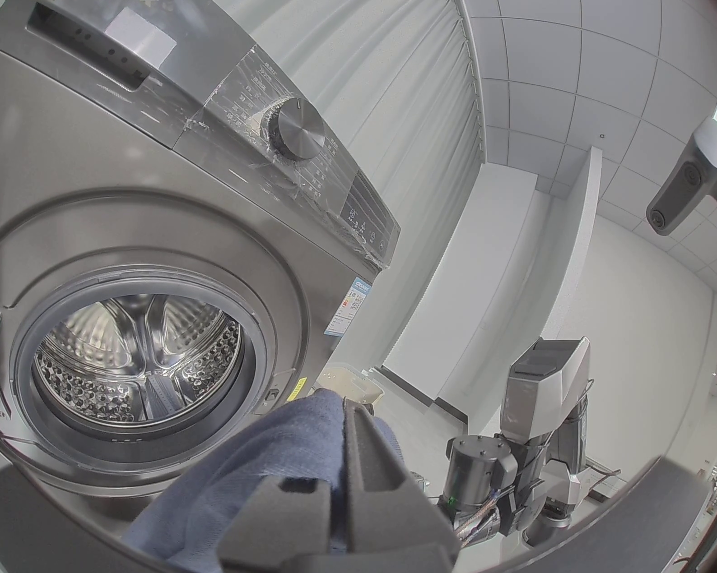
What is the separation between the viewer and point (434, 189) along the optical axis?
5.679ft

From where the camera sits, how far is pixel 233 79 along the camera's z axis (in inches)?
4.99

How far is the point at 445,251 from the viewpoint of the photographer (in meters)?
2.57

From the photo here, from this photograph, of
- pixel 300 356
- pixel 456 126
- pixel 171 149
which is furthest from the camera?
pixel 456 126

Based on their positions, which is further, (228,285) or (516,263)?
(516,263)

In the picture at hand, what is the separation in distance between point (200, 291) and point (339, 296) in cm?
21.6

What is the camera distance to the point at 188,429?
29.6 cm

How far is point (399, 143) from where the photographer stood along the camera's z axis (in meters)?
1.17

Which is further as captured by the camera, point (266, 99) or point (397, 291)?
point (397, 291)

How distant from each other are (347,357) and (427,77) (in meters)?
2.05

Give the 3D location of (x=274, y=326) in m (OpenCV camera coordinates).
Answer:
(-0.114, 0.055, 0.305)

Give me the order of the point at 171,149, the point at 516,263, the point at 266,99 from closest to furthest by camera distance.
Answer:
the point at 171,149 < the point at 266,99 < the point at 516,263

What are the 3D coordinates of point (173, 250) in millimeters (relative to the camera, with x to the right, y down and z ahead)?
(-162, -32, 166)

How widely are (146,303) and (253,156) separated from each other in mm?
428

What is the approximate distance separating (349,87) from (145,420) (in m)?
1.22

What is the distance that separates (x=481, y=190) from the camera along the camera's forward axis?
253.1 cm

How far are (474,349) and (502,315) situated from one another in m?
0.47

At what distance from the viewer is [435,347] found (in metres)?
2.42

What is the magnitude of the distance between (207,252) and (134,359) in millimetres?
471

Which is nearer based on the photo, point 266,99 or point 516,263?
point 266,99

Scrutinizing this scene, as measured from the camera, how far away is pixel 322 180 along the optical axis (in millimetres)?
243

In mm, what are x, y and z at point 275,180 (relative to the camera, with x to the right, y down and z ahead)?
(-77, -101, 201)

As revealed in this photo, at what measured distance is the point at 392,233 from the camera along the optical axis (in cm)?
42.0
